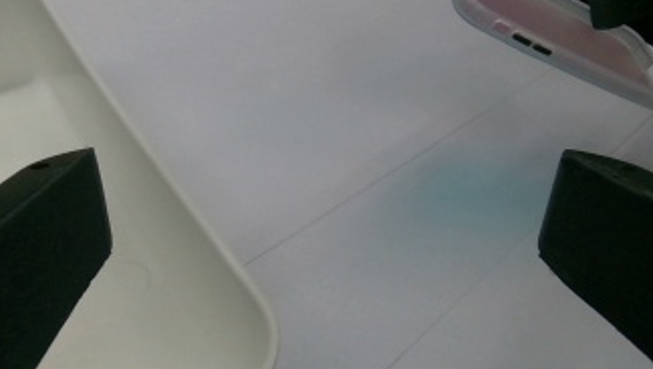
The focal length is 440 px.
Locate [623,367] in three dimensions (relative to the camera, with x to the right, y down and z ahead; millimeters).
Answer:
(176, 109, 267)

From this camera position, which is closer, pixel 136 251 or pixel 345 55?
pixel 136 251

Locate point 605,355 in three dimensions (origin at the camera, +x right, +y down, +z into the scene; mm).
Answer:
(167, 103, 269)

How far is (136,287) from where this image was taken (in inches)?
8.85

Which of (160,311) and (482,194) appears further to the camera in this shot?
(482,194)

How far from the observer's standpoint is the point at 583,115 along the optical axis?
0.416 metres

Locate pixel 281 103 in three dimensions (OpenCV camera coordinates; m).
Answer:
(-0.035, -0.061, 0.335)

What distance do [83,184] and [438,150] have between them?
29.6 cm

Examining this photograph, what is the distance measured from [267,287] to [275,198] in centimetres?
6.2

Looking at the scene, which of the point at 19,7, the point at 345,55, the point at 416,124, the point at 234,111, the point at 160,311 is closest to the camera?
the point at 160,311

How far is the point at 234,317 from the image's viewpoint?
0.166 metres

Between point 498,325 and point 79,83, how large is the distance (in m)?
0.267

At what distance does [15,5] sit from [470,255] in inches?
12.49

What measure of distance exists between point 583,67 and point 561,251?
179mm

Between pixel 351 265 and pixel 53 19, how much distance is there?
20.1 cm

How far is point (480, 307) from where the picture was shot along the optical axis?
268 millimetres

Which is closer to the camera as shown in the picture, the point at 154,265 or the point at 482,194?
the point at 154,265

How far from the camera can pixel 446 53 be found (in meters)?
0.427

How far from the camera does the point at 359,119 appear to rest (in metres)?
0.344

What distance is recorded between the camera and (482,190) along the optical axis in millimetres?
329

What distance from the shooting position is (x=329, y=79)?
36.5cm

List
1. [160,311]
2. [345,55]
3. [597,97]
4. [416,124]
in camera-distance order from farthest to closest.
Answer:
1. [597,97]
2. [345,55]
3. [416,124]
4. [160,311]

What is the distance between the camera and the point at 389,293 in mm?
259
